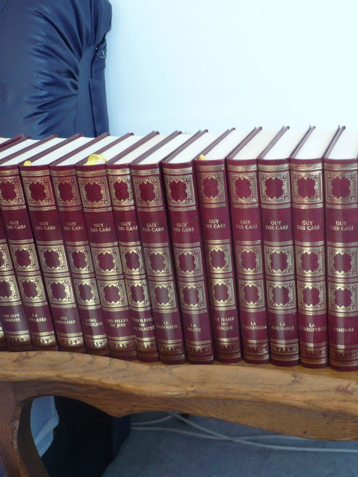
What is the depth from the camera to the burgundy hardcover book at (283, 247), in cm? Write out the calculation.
Opposite edges: (283, 132), (275, 364)
Real size parallel to the image plane ≈ 23.1 cm
Apparent size = √((283 − 275)² + (364 − 132)²) = 232 px
Focal length ≈ 640 px
Distance = focal length × real size ÷ apparent size = 640 × 23.1 ÷ 232 = 63.7 cm
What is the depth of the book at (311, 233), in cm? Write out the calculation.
Opposite edges: (314, 128), (304, 366)
Real size parallel to the image plane ≈ 23.9 cm
Apparent size = √((314 − 304)² + (366 − 128)²) = 238 px
Distance = focal length × real size ÷ apparent size = 640 × 23.9 ÷ 238 = 64.3 cm
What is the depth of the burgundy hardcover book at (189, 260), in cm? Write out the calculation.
Opposite edges: (192, 136), (188, 361)
Real size parallel to the image plane ≈ 22.8 cm
Apparent size = √((192 − 188)² + (361 − 136)²) = 225 px
Distance = focal length × real size ÷ apparent size = 640 × 22.8 ÷ 225 = 64.9 cm
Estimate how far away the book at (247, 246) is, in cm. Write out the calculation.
Opposite edges: (253, 134), (245, 360)
Real size parallel to the image plane ≈ 22.8 cm
Apparent size = √((253 − 245)² + (360 − 134)²) = 226 px
Distance = focal length × real size ÷ apparent size = 640 × 22.8 ÷ 226 = 64.6 cm
